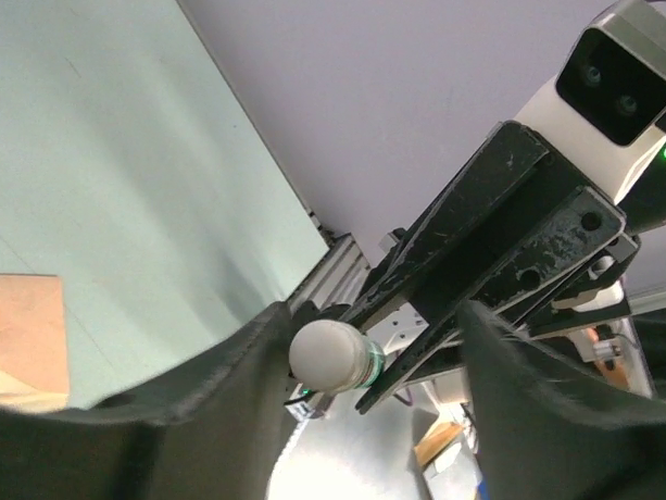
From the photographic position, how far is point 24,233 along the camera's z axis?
468 mm

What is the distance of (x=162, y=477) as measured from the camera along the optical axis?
63 millimetres

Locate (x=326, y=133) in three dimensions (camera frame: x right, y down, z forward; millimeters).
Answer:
(-9, -210, 848)

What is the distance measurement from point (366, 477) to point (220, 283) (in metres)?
0.38

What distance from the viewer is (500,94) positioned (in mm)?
701

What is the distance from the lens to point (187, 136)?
2.203ft

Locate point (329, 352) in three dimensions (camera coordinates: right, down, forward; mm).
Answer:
(0, 25, 113)

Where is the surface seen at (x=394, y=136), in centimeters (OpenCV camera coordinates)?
(10.8, -19.6, 80.0)

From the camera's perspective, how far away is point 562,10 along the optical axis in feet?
2.03

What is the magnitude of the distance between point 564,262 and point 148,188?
1.742ft

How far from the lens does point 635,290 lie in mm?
760

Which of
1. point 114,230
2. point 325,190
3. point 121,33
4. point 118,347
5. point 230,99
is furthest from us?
point 325,190

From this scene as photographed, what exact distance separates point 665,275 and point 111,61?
0.89 metres

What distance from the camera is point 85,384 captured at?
465 mm

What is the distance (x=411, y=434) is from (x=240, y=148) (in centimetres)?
59.4

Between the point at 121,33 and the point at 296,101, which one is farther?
the point at 296,101

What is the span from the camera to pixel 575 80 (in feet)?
0.58

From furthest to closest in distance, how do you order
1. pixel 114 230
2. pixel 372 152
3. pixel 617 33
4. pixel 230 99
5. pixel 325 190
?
pixel 325 190, pixel 372 152, pixel 230 99, pixel 114 230, pixel 617 33

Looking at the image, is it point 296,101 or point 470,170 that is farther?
point 296,101

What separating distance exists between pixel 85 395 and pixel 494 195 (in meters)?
0.44

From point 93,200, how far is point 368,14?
1.588ft

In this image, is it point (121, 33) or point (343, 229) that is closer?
point (121, 33)

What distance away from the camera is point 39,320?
452mm
